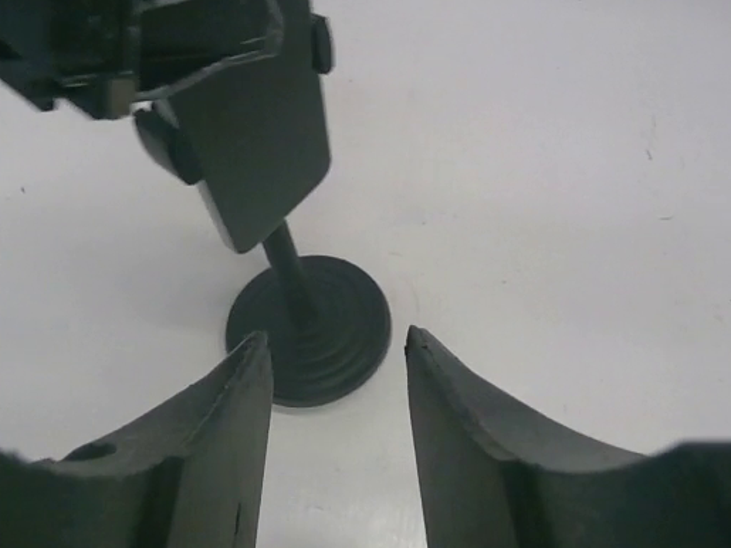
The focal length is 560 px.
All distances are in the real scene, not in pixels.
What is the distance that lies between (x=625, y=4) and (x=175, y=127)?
0.587m

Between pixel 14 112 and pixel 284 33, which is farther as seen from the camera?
pixel 14 112

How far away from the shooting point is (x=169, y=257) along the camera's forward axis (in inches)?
16.06

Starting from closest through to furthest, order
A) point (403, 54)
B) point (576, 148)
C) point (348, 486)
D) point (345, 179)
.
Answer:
point (348, 486), point (345, 179), point (576, 148), point (403, 54)

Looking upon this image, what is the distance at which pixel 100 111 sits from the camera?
4.97 inches

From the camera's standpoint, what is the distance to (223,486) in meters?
0.090

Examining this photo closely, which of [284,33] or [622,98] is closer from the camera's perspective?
[284,33]

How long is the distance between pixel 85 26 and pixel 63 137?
0.395 meters

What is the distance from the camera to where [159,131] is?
0.630 ft

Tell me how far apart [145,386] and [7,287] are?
0.429 feet

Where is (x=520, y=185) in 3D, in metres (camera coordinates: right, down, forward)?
(0.130, -0.075, 0.472)

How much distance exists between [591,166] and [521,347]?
0.624 feet

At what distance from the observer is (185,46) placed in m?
0.163

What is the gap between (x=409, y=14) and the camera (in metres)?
0.565

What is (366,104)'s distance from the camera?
0.501 m

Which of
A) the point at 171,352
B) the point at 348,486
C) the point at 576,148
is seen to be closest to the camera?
the point at 348,486

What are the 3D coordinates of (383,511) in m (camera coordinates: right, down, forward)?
(0.011, 0.146, 0.339)

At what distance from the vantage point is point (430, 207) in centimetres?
45.2

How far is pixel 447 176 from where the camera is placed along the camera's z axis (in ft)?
1.540

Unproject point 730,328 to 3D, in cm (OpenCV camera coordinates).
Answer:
(27.4, 4.1, 42.4)

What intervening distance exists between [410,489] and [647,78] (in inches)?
17.95

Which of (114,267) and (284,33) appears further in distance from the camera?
(114,267)

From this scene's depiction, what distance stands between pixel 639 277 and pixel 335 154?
0.263 m
